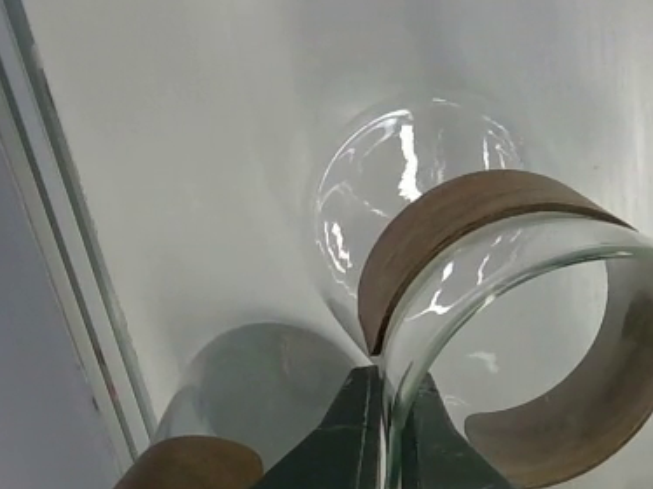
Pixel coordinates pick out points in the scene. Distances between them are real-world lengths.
Work out how far the spot at pixel (x=304, y=196) is from the spot at pixel (x=103, y=41).
Answer: 9.5 cm
Verify: the spot at pixel (x=582, y=100) has smaller depth from the camera than the spot at pixel (x=103, y=41).
Answer: Yes
Checking: how far is the spot at pixel (x=304, y=196) from my camera right now?
Answer: 26.9 cm
Camera distance of the spot at pixel (x=494, y=123)?
Answer: 24.0 cm
Between the spot at pixel (x=397, y=306) and the spot at pixel (x=229, y=460), which is at greater depth?
Answer: The spot at pixel (x=229, y=460)
Need depth of the spot at pixel (x=365, y=189) from the camera.
Answer: 26.1 cm
